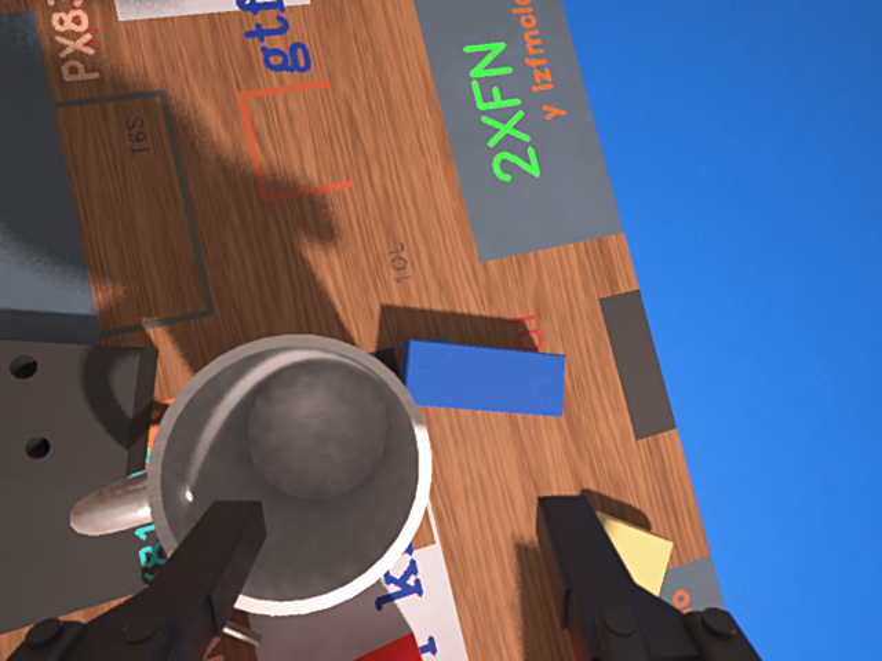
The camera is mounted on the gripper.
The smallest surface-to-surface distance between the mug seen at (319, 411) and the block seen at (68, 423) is 1.8 cm.
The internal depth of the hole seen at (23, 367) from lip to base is 1.0 cm.
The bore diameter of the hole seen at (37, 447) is 0.9 cm.
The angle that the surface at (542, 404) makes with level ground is 0 degrees.
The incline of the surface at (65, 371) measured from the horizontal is 0 degrees.
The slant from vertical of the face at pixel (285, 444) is 90 degrees.
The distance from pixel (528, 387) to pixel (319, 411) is 9.8 cm.
